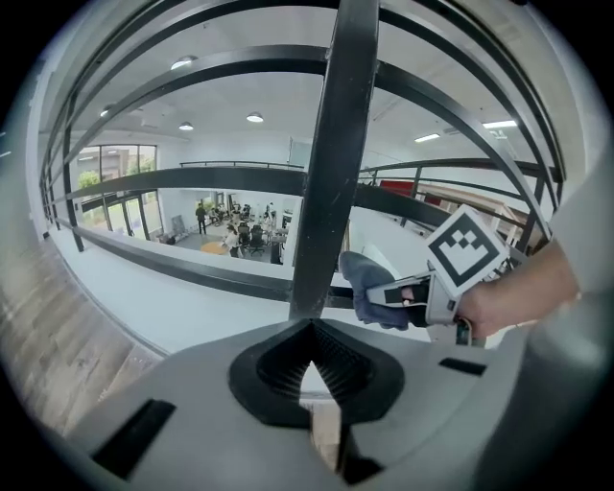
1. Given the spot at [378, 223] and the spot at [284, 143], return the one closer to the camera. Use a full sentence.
Comparing the spot at [378, 223] and the spot at [284, 143], the smaller distance from the camera belongs to the spot at [378, 223].
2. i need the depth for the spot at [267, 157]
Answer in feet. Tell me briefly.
The camera depth at the spot at [267, 157] is 17.9 ft.
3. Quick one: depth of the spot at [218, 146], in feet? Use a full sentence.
From the viewpoint of this photo, the spot at [218, 146] is 16.4 ft away.
